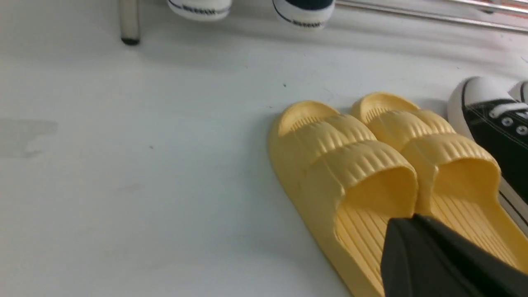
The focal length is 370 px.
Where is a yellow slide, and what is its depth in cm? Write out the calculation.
Location: (347, 177)
Endpoints: (305, 223), (402, 155)
Apparent span = √((402 - 305)² + (223 - 155)²) = 118 px
True span ≈ 10.2 cm
Distance = focal length × true span / apparent span = 370 × 10.2 / 118 = 32.0 cm
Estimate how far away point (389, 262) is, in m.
0.109
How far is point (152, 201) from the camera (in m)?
0.325
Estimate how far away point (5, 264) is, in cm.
27.0
